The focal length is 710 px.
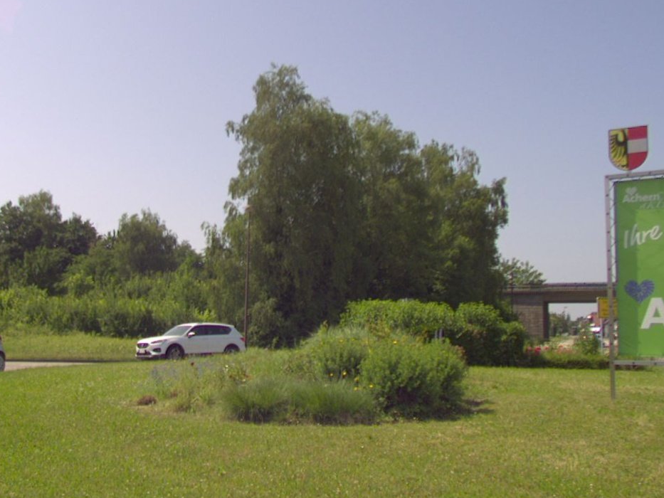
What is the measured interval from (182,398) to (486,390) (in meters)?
5.11

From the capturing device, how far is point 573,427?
8384 millimetres

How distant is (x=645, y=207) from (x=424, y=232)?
47725mm

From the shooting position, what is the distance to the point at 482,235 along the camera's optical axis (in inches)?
2948

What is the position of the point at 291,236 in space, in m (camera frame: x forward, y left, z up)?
(45.64, 2.66, 0.75)

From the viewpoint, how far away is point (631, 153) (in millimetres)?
11336

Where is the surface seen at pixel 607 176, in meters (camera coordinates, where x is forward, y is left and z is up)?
(11.45, -3.91, 1.00)

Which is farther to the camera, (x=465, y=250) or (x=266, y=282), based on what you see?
(x=465, y=250)

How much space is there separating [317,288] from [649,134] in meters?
40.9

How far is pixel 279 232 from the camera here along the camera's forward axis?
47385 mm

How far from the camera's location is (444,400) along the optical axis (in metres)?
9.01

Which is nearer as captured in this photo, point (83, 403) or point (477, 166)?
point (83, 403)

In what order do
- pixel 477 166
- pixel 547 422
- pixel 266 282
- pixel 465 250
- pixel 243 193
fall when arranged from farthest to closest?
pixel 477 166 → pixel 465 250 → pixel 266 282 → pixel 243 193 → pixel 547 422

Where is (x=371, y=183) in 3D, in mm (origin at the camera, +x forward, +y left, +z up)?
(57195, -2841, 4906)

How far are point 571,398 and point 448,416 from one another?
3.10 m

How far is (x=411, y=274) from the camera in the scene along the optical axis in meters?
64.0

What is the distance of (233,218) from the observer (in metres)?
50.5

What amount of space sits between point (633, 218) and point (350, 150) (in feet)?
131

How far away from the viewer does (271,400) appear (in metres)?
8.23

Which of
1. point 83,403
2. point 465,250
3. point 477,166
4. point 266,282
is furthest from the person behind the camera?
point 477,166

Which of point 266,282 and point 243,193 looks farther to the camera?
point 266,282

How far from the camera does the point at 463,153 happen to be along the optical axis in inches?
3292

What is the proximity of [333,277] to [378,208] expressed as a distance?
6.68 metres
